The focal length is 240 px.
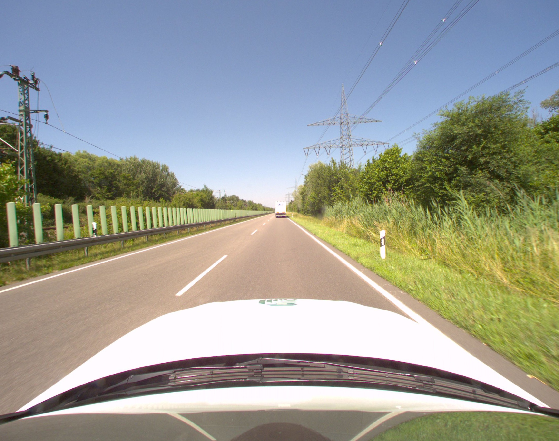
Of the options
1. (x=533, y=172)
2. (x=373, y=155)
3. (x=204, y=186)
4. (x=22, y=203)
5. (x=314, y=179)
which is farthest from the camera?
(x=314, y=179)

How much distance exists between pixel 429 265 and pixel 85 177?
65.9 m

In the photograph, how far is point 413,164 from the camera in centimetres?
1212

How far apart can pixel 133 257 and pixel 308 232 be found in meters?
10.6

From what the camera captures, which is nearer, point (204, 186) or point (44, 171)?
point (204, 186)

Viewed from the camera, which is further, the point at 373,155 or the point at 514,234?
the point at 373,155

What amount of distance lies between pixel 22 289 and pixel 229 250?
5.60 metres

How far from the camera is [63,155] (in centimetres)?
5423

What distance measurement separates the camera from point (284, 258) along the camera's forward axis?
764cm

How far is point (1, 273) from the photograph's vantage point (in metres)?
6.06

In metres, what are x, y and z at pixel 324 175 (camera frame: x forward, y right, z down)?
(31.74, 6.02, -5.98)

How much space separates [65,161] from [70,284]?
56486mm

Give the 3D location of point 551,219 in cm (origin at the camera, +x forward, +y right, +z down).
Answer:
(566, 632, -3)

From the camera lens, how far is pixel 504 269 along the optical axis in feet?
16.8

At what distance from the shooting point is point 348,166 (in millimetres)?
28368

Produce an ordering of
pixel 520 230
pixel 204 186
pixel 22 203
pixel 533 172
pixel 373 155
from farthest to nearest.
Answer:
pixel 204 186
pixel 373 155
pixel 22 203
pixel 533 172
pixel 520 230

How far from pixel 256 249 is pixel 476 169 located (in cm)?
904

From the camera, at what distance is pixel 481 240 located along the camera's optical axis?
6106 mm

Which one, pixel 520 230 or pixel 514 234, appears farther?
pixel 514 234

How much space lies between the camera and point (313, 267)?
21.1ft

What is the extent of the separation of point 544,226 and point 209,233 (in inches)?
646

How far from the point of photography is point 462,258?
18.8 feet

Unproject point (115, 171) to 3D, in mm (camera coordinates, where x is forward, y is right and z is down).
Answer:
(57110, -40623, -12058)
